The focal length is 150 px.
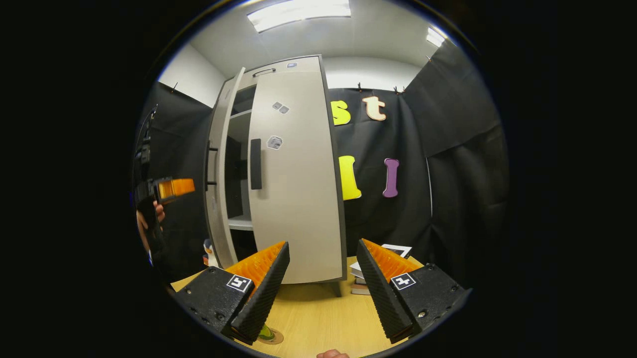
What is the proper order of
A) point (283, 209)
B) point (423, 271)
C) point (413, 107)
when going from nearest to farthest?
1. point (423, 271)
2. point (283, 209)
3. point (413, 107)

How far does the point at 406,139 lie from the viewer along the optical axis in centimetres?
87.7

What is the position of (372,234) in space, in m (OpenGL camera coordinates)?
(0.353, -0.325, -0.911)

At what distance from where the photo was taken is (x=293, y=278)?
1.136 feet

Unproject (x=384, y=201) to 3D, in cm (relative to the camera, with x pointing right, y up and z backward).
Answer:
(42.0, -7.7, -90.1)

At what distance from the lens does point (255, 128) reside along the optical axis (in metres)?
0.352

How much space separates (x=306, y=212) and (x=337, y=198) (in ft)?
0.290

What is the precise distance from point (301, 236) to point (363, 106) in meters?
1.011

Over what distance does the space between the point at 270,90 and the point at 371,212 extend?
898mm

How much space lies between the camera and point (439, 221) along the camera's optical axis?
79.9 centimetres

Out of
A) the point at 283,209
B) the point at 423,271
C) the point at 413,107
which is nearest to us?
the point at 423,271

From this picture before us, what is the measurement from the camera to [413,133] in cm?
86.7

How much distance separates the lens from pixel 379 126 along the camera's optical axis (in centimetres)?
85.6

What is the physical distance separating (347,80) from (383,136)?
25.30 inches

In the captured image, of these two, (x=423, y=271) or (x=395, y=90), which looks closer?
(x=423, y=271)

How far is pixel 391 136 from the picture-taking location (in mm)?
868

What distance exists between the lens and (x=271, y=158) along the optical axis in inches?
14.04

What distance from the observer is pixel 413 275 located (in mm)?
66

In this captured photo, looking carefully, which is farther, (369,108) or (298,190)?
(369,108)

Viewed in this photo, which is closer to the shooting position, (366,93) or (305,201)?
(305,201)

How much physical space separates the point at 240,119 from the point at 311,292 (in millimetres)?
846

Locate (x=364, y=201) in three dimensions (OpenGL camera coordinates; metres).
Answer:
(0.277, -0.071, -0.898)

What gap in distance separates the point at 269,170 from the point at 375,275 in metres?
0.339
